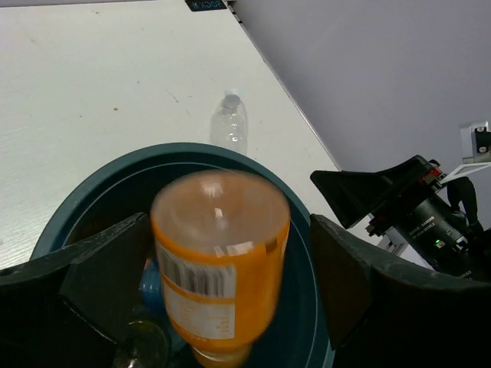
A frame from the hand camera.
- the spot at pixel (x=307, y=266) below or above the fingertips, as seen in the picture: below
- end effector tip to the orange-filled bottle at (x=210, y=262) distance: 3.7 cm
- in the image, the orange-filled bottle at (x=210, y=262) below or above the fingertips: below
